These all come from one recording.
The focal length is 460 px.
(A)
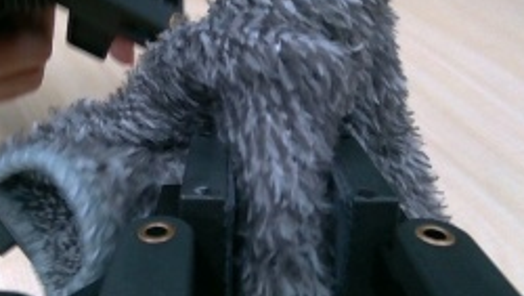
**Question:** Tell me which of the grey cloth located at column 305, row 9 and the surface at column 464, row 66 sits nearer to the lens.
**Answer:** The grey cloth located at column 305, row 9.

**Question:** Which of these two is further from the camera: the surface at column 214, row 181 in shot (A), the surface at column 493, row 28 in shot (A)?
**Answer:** The surface at column 493, row 28 in shot (A).

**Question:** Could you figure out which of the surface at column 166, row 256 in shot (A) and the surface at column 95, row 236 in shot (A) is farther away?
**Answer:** The surface at column 95, row 236 in shot (A).

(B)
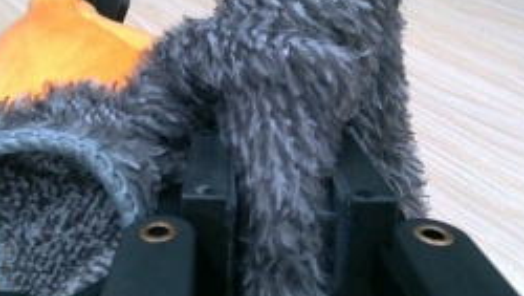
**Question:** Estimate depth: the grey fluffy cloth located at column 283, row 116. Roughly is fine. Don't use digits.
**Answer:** Eighty millimetres.

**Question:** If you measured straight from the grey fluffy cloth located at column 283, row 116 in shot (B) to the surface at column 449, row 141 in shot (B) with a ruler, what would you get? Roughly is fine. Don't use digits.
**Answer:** Two hundred forty-two millimetres.

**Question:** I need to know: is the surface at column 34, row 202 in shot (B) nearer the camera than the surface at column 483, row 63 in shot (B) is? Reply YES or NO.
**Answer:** YES.

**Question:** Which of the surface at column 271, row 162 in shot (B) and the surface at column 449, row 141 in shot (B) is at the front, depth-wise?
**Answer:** The surface at column 271, row 162 in shot (B).

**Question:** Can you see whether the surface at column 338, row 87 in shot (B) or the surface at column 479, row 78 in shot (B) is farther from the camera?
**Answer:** The surface at column 479, row 78 in shot (B).

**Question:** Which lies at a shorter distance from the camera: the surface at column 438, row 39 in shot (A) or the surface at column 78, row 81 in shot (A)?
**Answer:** The surface at column 78, row 81 in shot (A).

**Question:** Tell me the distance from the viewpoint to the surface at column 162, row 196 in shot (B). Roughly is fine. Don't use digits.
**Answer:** Eighty-six millimetres.

